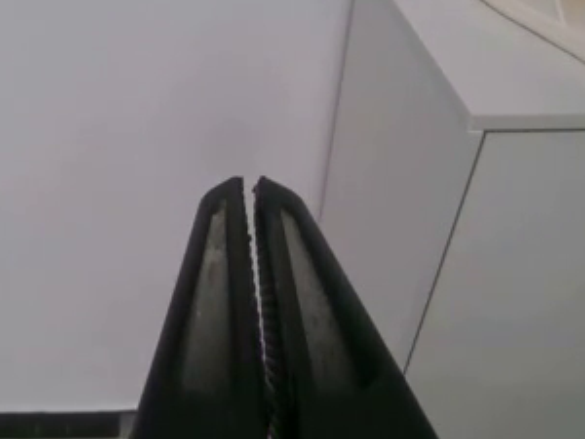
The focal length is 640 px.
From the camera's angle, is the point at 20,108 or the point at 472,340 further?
the point at 20,108

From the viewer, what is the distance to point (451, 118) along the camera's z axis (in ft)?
1.143

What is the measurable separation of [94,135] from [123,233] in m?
0.126

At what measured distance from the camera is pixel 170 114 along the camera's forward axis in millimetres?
588

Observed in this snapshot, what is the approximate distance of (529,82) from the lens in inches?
13.74

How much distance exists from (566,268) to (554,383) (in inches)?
4.93

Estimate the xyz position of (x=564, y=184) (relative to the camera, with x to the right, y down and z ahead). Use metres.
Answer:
(0.136, -0.018, 0.348)

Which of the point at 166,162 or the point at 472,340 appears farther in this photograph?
the point at 166,162

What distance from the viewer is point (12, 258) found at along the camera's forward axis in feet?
2.200

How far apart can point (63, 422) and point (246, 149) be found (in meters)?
0.518

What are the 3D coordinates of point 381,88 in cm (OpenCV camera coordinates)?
(6.0, -9.3, 46.8)

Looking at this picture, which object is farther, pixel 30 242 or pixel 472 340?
pixel 30 242

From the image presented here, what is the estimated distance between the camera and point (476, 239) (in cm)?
36.3

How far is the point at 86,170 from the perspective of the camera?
0.613 meters

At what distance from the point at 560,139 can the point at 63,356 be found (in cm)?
66.3

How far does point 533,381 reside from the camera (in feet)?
1.545

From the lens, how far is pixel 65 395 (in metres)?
0.845

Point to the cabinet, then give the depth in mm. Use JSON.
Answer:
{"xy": [554, 254], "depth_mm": 383}
